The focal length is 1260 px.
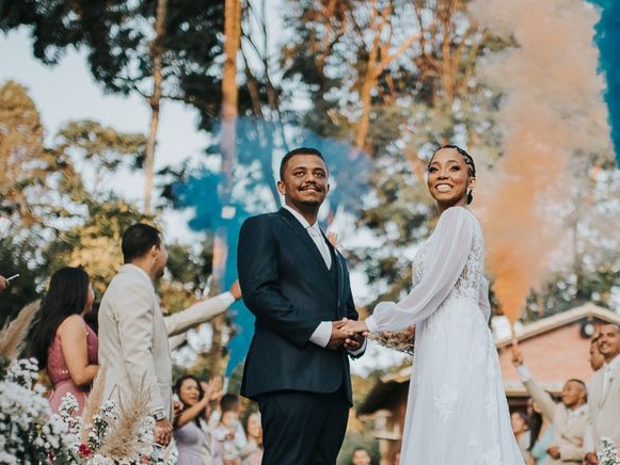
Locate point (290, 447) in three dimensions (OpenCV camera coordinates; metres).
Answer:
(-0.10, 1.13, 6.62)

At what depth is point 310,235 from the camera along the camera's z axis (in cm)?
704

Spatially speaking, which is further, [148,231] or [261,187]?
[261,187]

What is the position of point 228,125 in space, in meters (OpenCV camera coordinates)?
(-1.84, -2.43, 28.76)

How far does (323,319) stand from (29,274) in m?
20.2

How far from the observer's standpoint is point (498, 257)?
25.6 meters

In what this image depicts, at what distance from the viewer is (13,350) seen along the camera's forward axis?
5.15m

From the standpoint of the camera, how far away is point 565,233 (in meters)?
29.6

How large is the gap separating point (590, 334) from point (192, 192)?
35.7ft

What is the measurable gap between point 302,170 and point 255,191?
1976 centimetres

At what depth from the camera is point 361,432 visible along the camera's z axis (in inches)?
1330

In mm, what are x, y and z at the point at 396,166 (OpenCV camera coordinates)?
(2035, -1546, 29597)

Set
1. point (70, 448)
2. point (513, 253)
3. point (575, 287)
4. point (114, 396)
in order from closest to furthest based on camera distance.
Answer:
point (70, 448) < point (114, 396) < point (513, 253) < point (575, 287)

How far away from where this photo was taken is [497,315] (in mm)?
30642

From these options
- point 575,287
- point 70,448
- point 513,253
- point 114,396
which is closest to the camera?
point 70,448

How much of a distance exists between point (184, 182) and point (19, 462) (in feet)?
76.6

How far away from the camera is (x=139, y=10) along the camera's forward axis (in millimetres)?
30363

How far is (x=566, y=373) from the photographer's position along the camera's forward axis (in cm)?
3418

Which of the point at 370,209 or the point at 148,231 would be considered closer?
the point at 148,231

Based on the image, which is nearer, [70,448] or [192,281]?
[70,448]

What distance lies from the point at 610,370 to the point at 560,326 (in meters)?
22.0

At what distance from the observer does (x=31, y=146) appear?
28685 millimetres

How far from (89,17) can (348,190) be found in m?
7.31
